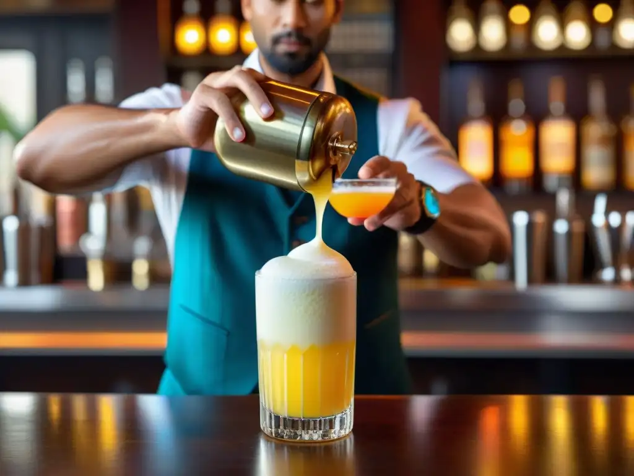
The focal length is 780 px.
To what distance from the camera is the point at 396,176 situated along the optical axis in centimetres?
114

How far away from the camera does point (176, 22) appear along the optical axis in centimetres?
348

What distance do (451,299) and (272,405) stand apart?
68.1 inches

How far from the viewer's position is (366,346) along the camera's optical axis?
1.49m

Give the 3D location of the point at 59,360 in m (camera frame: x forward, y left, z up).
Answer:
(2.53, 0.84, -0.40)

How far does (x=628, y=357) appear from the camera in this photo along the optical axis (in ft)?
8.05

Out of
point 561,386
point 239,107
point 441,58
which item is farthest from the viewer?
point 441,58

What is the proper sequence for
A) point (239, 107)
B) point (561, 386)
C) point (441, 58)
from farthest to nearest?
point (441, 58) → point (561, 386) → point (239, 107)

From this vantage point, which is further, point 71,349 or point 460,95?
point 460,95

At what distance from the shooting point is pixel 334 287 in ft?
2.79

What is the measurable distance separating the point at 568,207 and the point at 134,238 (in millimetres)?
1756

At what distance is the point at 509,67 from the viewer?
3500 millimetres

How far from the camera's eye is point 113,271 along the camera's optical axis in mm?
2814

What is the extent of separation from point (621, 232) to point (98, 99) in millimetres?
2248

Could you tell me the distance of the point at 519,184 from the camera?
337 cm

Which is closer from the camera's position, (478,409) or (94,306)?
(478,409)

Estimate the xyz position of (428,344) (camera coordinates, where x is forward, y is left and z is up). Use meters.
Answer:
(2.48, -0.36, -0.34)

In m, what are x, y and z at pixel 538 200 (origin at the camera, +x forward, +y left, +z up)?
(3.50, -1.00, 0.17)

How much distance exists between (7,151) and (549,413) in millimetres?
3326

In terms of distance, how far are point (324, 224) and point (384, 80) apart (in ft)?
6.90

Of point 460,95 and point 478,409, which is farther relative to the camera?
point 460,95

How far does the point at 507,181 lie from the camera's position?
3.38m

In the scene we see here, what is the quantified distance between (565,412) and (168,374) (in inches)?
30.3
